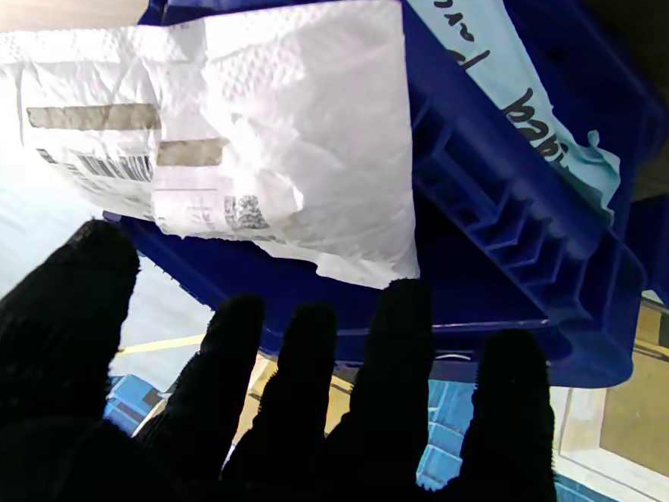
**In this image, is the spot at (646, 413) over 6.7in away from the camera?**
Yes

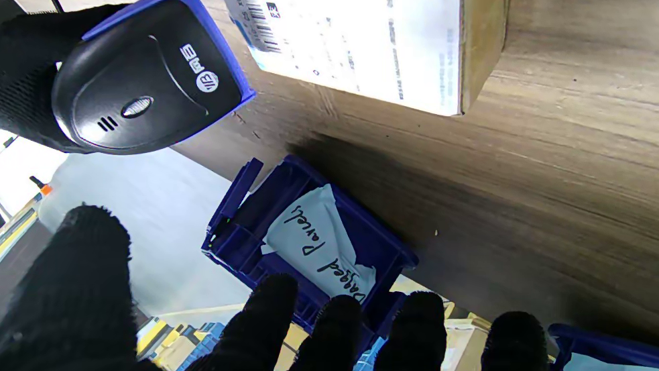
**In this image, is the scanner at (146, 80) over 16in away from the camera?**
No

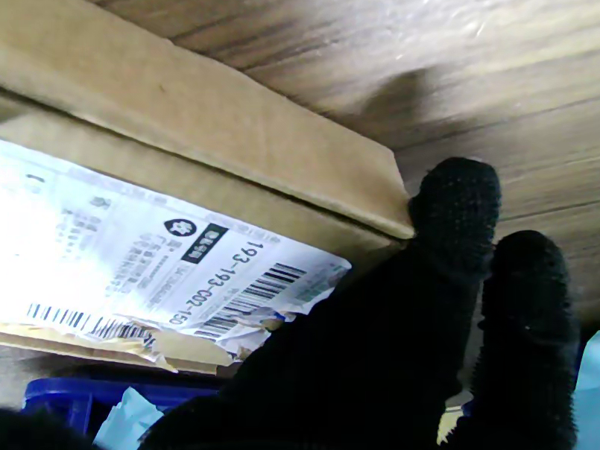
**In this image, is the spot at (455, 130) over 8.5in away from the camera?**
No

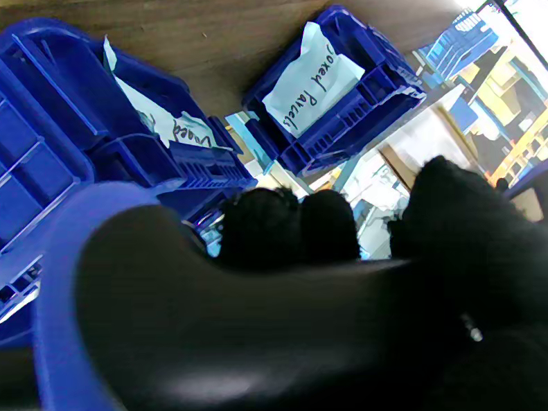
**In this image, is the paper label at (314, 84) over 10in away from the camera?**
Yes

